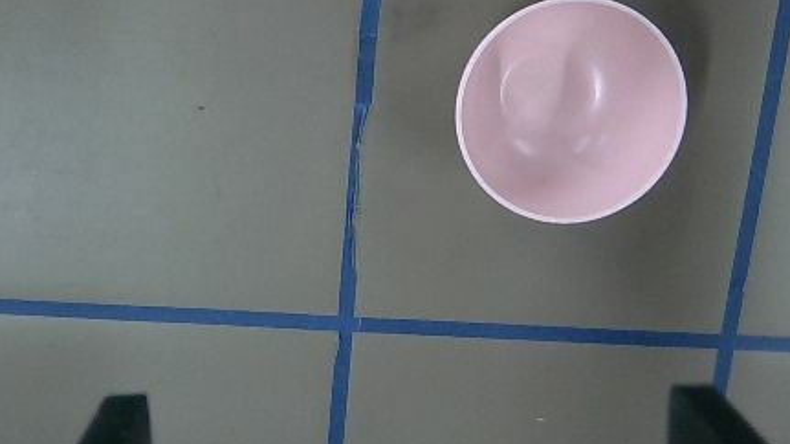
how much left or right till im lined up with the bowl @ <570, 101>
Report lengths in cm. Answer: 11.6cm right
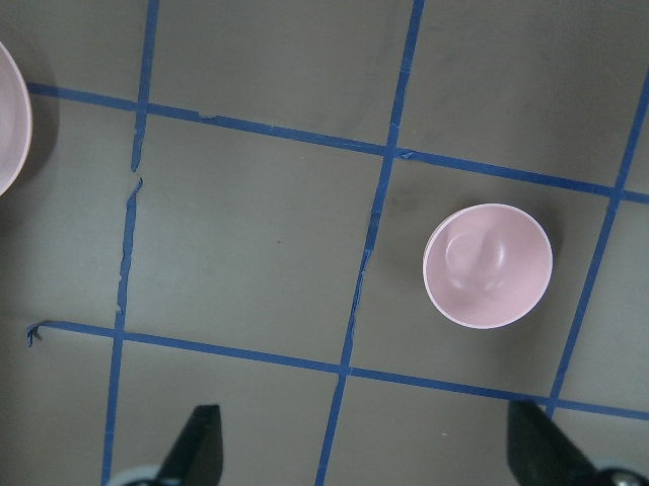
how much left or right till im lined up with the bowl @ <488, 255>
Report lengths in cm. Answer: 15.0cm right
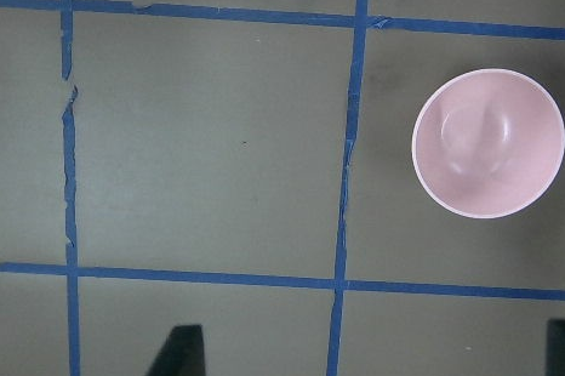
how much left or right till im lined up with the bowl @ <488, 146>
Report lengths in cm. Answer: 12.2cm right
